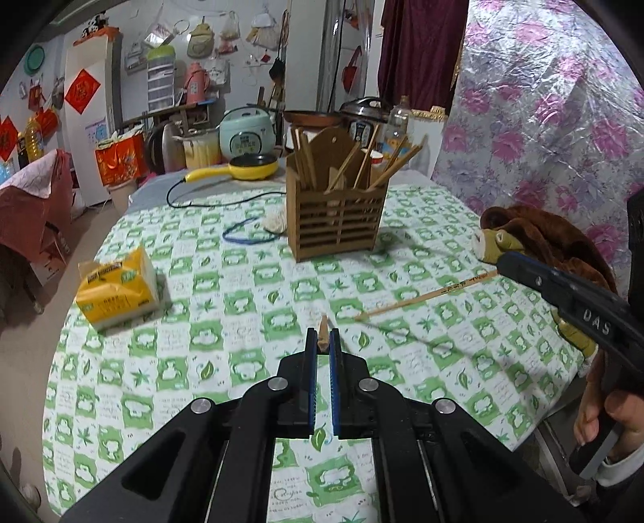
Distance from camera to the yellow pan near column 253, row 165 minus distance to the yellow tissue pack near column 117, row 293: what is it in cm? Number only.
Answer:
39.3
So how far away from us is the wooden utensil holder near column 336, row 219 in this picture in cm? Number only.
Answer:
36.3
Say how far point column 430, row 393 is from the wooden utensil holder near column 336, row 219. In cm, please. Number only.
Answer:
26.9
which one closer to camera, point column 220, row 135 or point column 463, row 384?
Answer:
point column 463, row 384
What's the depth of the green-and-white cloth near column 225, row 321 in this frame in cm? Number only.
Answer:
29.0
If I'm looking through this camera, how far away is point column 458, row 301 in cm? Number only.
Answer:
34.5
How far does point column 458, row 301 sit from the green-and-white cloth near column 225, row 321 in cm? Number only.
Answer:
34.0
